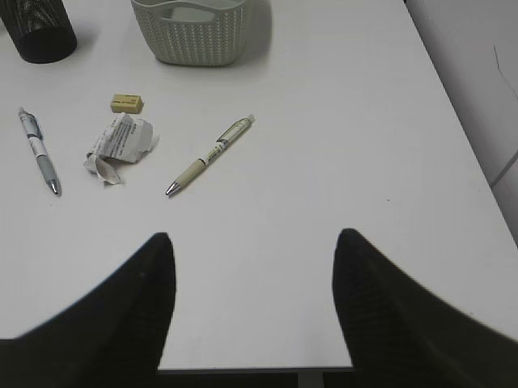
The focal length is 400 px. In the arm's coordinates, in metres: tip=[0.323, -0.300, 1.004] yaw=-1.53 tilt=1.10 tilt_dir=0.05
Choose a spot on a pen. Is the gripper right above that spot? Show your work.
Pen: at (211, 156)
Going straight down, the gripper lands: below the image
Offset right in the image ~ -0.047 m
Offset up in the image ~ 0.233 m
Image right, in the arm's axes = (cos(yaw), sin(yaw)) = (cos(-1.53), sin(-1.53)) = (0.041, -0.999)
Image up, in the arm's axes = (-sin(yaw), cos(yaw)) = (0.999, 0.041)
Move = offset right * image right + offset up * image up = -0.047 * (0.041, -0.999) + 0.233 * (0.999, 0.041) = (0.231, 0.057) m
New position = tip + move = (0.323, -0.300) + (0.231, 0.057) = (0.554, -0.243) m
Distance to move = sqrt(0.231**2 + 0.057**2) = 0.238 m
Lined up (within 0.02 m)? 0.238 >= 0.02, so no
